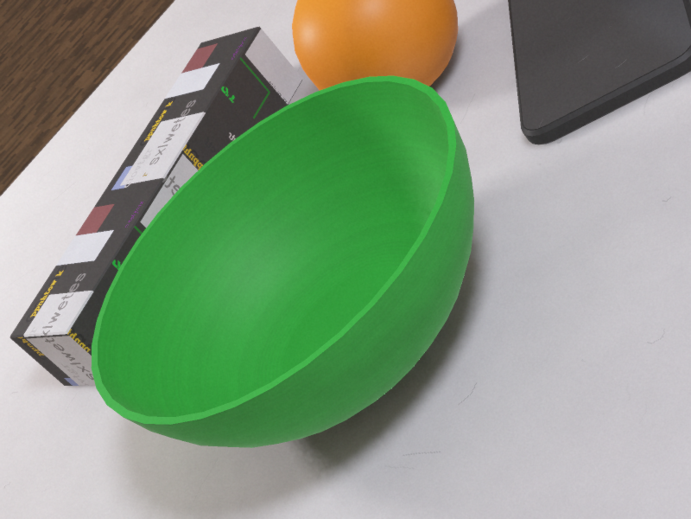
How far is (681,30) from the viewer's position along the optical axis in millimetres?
539

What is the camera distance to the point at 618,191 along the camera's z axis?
0.51m

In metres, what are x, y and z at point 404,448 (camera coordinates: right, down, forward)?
(0.020, 0.065, 0.487)

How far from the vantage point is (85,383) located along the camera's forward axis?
64.5cm

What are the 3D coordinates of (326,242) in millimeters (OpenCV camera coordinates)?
(-8, -7, 582)

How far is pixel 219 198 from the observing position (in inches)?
23.10

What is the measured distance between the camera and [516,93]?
59.5 cm

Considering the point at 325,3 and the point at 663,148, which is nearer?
the point at 663,148

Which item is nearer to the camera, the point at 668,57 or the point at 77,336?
the point at 668,57

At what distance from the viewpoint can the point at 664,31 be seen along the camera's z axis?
1.790 ft

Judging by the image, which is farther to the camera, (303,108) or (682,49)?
(303,108)

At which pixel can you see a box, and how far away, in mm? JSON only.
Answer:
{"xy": [145, 182], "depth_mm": 662}

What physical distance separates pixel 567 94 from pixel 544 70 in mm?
26

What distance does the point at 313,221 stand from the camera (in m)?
0.58

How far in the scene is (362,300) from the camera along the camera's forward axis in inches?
21.82

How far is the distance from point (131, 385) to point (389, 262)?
112 millimetres

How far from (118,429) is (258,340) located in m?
0.08

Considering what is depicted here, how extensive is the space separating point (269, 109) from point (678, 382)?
32.8 cm
